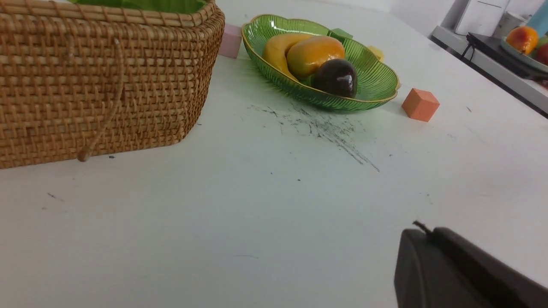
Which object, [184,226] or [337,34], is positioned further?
[337,34]

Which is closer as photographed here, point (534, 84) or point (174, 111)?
point (174, 111)

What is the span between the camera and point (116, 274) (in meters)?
0.25

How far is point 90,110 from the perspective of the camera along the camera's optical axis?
0.996 ft

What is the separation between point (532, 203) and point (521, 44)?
2.565 feet

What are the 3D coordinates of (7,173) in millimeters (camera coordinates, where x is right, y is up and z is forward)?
(-197, -11, 283)

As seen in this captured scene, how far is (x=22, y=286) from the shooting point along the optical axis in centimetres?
22.7

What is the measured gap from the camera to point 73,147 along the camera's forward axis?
0.31 meters

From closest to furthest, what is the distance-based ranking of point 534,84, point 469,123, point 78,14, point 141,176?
point 78,14, point 141,176, point 469,123, point 534,84

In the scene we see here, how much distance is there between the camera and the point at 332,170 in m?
0.44

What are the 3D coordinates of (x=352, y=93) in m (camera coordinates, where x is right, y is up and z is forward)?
(0.099, 0.085, 0.509)

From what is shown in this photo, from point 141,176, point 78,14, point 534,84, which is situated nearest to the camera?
point 78,14

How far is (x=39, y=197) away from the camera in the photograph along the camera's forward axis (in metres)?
0.28

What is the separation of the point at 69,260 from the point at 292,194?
0.20 m

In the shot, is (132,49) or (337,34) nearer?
(132,49)

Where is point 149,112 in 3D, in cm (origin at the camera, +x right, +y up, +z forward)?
(-11.0, 4.0, 33.4)

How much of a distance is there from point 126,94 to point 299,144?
0.700ft

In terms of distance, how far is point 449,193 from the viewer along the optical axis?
1.530 feet

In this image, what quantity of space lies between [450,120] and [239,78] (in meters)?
0.36

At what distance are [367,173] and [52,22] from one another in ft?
1.11

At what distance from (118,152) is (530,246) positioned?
1.455 ft

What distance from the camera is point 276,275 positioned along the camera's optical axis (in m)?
0.30

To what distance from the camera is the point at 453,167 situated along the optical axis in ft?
1.70
